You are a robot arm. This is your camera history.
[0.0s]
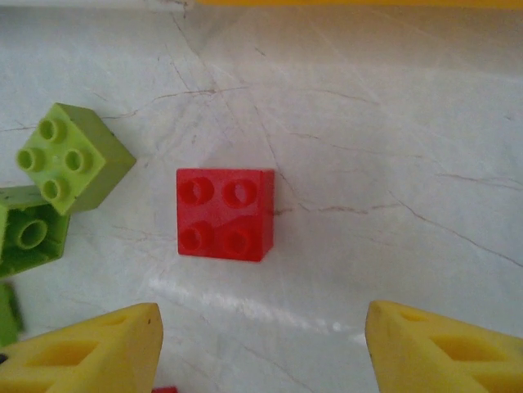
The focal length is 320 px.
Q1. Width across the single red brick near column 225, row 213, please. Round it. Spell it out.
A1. Three centimetres

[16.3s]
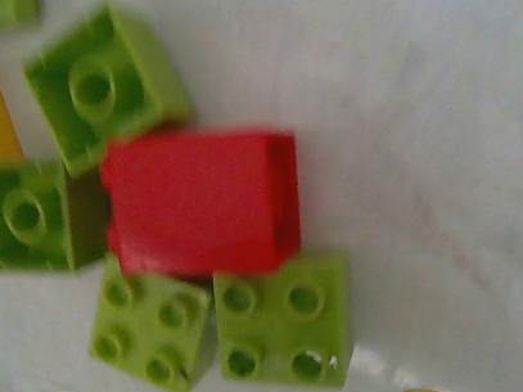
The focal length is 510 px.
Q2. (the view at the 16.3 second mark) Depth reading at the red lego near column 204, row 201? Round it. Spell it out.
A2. Eleven centimetres

